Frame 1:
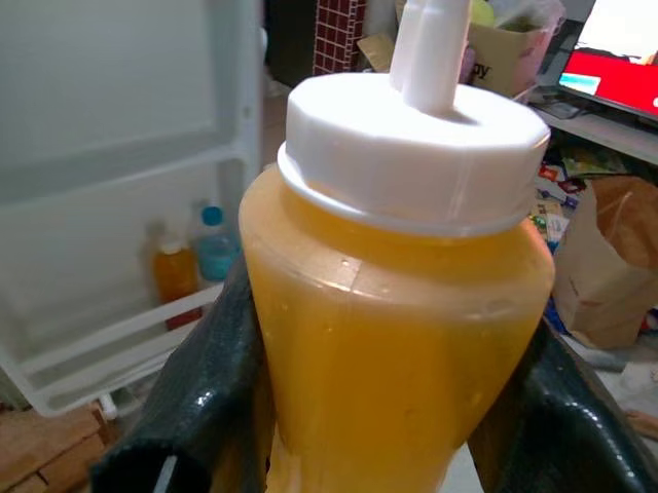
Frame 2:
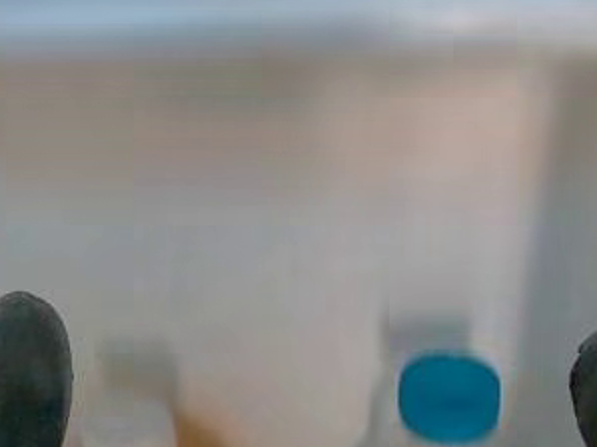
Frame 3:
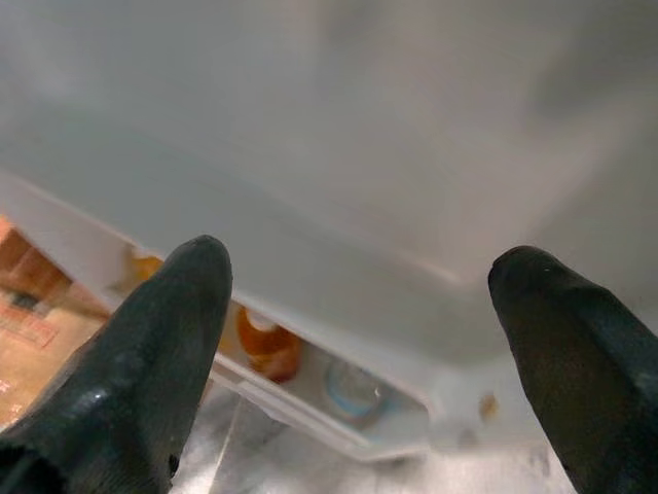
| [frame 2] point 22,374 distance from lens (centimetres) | 8.2 |
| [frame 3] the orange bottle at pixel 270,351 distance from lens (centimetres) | 38.1 |
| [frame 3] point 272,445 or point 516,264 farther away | point 272,445 |
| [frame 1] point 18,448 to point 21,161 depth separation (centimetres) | 19.7 |
